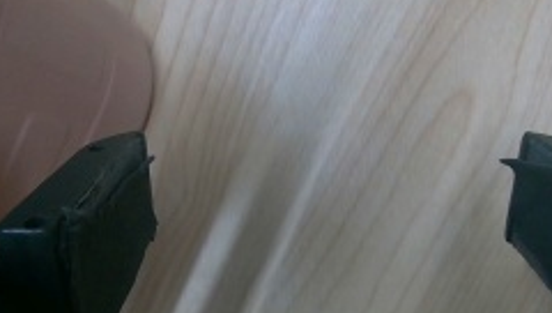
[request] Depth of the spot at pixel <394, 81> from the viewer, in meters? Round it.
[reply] 0.13
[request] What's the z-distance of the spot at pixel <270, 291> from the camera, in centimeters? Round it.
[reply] 13
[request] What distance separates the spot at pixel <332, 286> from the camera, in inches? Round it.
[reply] 5
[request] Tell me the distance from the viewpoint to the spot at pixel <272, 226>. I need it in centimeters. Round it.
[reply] 13
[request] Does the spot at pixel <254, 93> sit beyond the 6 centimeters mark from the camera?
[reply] yes
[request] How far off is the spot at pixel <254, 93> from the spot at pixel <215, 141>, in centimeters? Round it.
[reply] 2
